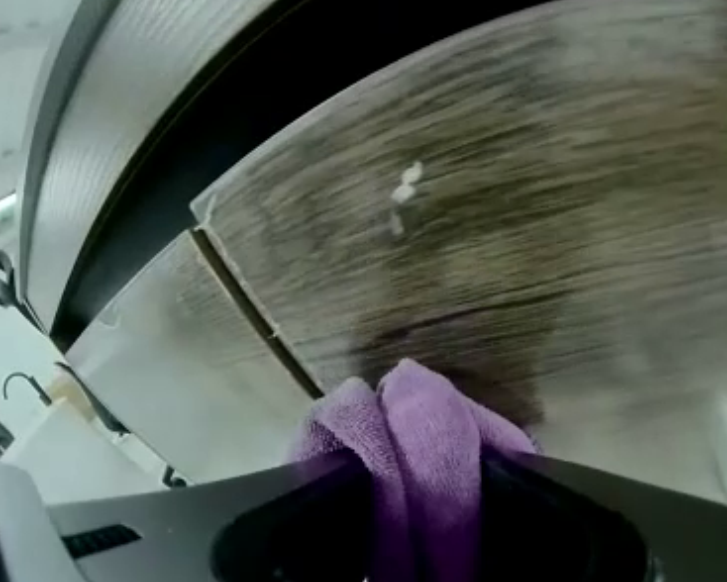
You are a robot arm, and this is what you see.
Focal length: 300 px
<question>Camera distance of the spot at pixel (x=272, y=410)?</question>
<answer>approximately 0.148 meters</answer>
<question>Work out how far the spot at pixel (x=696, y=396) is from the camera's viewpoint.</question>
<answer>approximately 0.073 meters</answer>
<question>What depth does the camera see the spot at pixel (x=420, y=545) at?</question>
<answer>approximately 0.076 meters</answer>
